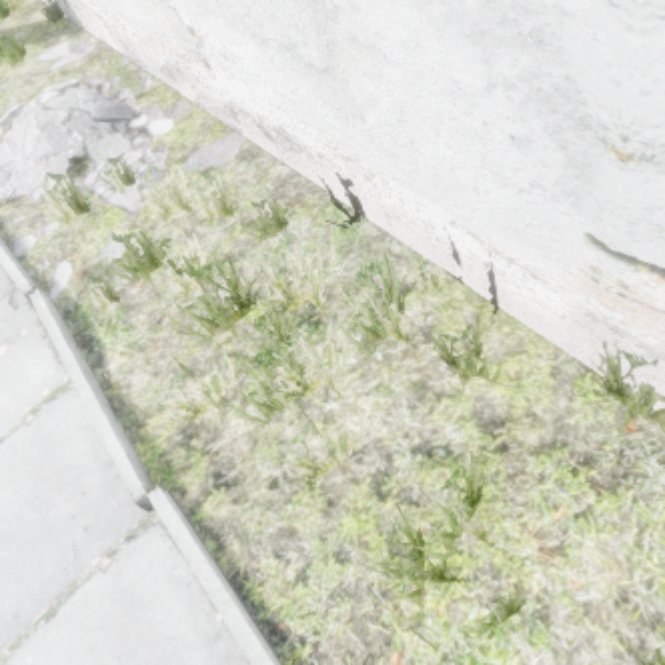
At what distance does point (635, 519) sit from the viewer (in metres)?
2.58

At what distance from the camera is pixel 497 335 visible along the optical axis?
10.1 feet

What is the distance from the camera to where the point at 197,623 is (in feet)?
9.19

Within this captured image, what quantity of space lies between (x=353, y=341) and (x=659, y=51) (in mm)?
1857

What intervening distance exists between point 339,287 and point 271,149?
1.43 meters

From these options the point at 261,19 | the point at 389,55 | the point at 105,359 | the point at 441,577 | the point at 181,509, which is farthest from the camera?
the point at 105,359

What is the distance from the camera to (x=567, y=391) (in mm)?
2879

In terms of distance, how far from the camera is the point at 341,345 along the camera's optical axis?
129 inches

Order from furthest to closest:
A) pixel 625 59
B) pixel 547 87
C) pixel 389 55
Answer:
pixel 389 55
pixel 547 87
pixel 625 59

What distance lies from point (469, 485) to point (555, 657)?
605 millimetres

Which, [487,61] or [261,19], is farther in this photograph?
[261,19]

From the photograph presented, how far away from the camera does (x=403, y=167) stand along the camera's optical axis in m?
2.82

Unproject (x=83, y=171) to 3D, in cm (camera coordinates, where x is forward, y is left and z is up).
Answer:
(459, 188, 122)

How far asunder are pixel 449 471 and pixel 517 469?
27 centimetres

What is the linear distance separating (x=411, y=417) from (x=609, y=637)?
1.05 m

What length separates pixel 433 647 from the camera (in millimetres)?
2532

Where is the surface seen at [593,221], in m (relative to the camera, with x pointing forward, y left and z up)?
(2.09, -0.84, 0.37)

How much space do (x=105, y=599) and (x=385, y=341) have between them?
1.71 metres

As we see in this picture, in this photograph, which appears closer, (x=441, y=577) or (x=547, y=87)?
(x=547, y=87)

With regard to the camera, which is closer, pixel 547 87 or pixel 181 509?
pixel 547 87

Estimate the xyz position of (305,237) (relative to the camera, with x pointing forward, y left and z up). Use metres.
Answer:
(3.70, 0.16, 0.57)

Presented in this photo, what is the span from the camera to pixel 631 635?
7.95 ft

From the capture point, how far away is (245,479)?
3.06 m
